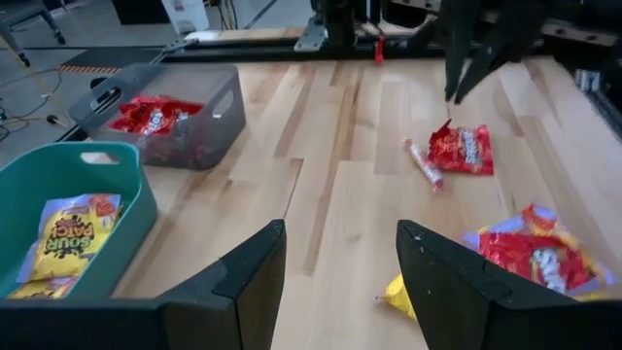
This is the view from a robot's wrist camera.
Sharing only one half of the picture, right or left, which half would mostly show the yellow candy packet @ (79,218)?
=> left
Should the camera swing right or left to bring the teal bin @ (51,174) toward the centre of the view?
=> left
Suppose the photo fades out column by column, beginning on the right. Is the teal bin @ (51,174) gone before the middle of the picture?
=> no
